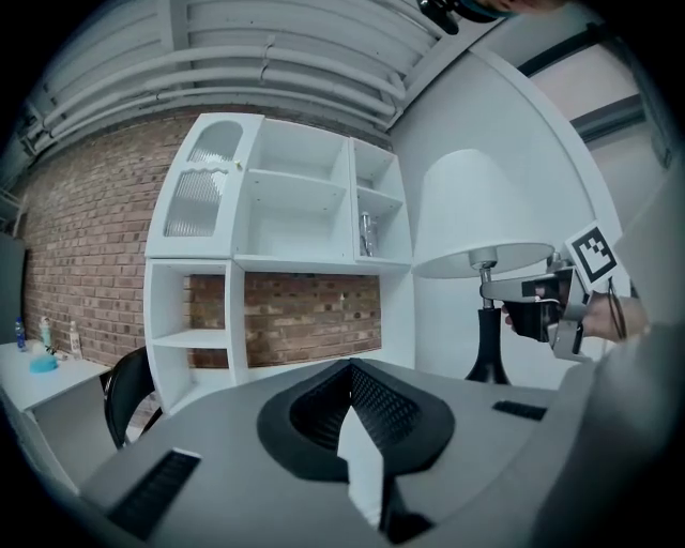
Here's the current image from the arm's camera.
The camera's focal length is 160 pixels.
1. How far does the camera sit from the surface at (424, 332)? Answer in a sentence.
The distance from the camera to the surface at (424, 332) is 0.981 meters.
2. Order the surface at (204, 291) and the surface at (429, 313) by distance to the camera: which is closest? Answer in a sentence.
Of the surface at (204, 291) and the surface at (429, 313), the camera is closer to the surface at (204, 291).
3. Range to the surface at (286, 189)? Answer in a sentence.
Measured from the camera, the surface at (286, 189) is 0.590 meters away.
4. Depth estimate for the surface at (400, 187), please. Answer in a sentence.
From the viewpoint of this photo, the surface at (400, 187) is 0.722 meters away.
